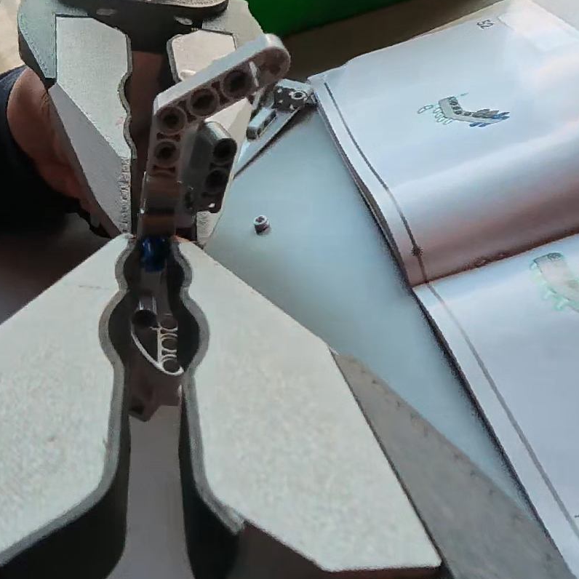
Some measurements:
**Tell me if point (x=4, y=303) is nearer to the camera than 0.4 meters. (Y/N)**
Y

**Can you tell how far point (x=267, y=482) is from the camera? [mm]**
around 75 millimeters

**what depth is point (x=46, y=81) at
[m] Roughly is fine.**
around 0.18 meters

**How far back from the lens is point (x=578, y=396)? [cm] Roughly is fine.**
around 20 centimeters

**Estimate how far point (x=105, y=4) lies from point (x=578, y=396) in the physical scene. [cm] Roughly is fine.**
around 21 centimeters

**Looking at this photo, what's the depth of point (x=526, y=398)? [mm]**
around 201 millimeters

